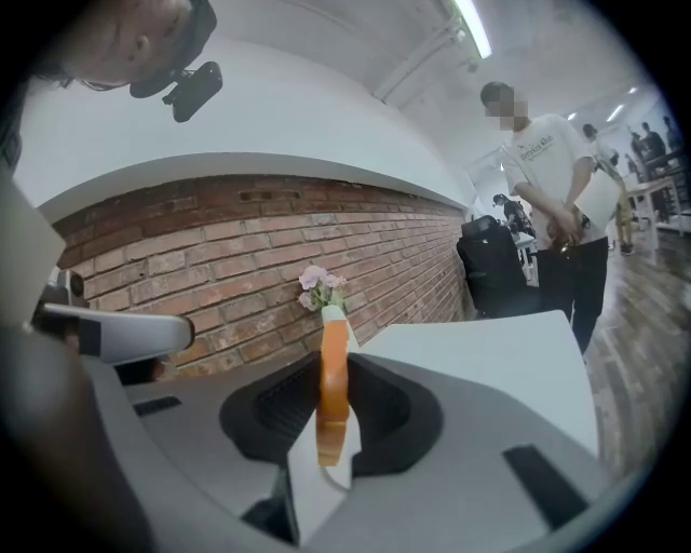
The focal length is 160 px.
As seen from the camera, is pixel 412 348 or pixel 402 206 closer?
pixel 412 348

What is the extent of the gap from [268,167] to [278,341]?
0.534 meters

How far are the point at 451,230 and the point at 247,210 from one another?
1.821 metres

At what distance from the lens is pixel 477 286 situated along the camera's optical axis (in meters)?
1.067

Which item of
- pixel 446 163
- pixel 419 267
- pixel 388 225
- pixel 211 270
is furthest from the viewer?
pixel 446 163

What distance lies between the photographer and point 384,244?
30.58 inches

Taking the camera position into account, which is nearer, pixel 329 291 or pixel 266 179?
pixel 329 291

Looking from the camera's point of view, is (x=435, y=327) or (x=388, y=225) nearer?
(x=435, y=327)

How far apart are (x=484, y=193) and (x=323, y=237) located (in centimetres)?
440.9

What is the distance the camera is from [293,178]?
561 mm

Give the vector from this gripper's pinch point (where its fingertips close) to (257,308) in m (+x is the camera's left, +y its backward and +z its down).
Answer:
(0.226, -0.301, 0.036)

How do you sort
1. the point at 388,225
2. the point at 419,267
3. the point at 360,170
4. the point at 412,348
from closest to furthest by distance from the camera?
the point at 412,348 < the point at 360,170 < the point at 388,225 < the point at 419,267

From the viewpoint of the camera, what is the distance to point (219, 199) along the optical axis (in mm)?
399

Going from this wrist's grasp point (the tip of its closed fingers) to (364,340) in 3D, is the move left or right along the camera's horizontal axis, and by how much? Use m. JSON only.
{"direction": "right", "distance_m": 0.085}

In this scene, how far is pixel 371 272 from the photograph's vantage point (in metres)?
0.681

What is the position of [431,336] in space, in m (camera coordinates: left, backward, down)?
(-0.266, -0.443, 0.185)

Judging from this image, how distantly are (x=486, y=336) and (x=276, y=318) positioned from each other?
0.556m

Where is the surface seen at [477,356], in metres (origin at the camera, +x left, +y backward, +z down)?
(-0.289, -0.271, 0.176)

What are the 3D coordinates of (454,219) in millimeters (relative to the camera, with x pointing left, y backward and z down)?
(-1329, -1689, -670)

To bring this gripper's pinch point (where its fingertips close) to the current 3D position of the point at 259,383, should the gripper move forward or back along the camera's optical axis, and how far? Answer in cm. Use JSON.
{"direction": "back", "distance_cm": 4.5}

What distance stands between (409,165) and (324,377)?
1.275m

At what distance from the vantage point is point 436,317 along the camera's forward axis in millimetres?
927

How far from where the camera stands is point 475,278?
99.5cm

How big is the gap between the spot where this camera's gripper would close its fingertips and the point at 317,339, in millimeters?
413

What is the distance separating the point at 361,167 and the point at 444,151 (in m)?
2.629

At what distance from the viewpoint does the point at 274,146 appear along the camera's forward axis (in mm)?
396

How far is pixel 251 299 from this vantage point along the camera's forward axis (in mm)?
403
